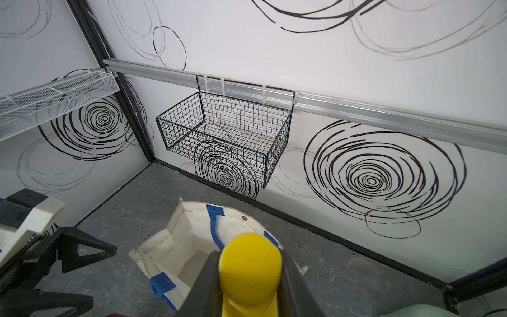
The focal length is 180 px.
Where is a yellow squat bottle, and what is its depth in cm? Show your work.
Position in the image: (250, 258)
Opposite edges: (219, 274), (280, 274)
Apparent span = 280 - 219 = 61 px
Actual span ≈ 2.6 cm
Distance from the camera = focal length * actual span / apparent span = 180 * 2.6 / 61 = 7.7 cm
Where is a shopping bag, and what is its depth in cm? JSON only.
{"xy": [169, 256], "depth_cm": 41.4}
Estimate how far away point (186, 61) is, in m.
0.497
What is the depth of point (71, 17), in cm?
53.3
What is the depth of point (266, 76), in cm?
41.2
